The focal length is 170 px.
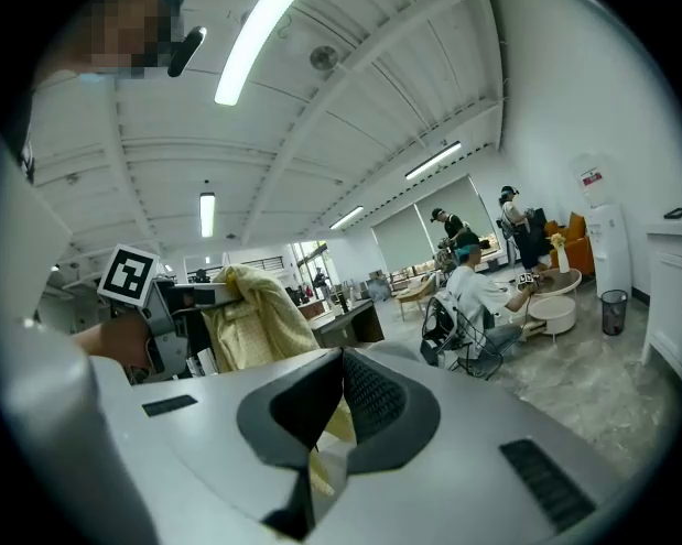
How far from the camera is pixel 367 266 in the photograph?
5047 millimetres

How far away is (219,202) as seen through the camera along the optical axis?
88.75 inches

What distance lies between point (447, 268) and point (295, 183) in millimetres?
3683

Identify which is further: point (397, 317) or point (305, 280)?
point (305, 280)

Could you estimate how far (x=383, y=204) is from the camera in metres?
4.513

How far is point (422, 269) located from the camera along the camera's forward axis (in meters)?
4.240

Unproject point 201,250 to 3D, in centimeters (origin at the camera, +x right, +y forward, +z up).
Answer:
(-305.3, 303.4, 46.9)

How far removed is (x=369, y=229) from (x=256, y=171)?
3.504m

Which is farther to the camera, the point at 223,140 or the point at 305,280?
the point at 305,280

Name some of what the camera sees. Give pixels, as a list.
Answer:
- garment [253, 316]

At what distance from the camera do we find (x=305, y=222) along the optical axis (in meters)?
4.325

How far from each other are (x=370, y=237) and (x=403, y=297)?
8.643ft

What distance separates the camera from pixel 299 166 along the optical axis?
2.224m

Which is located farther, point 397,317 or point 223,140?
point 397,317

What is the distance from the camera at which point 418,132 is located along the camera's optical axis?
2038 mm

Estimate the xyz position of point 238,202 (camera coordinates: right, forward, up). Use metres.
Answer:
(-1.739, 2.460, 1.185)

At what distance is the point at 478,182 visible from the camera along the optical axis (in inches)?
114.60

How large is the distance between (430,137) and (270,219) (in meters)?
3.478
